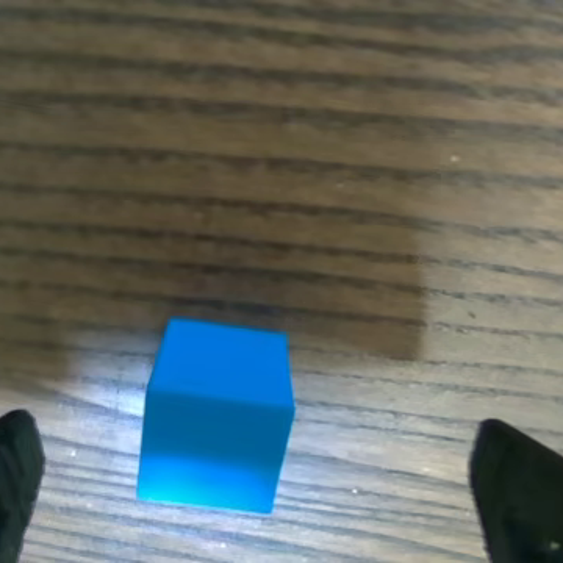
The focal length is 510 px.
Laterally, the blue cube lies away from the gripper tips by 0.7 cm to the left.
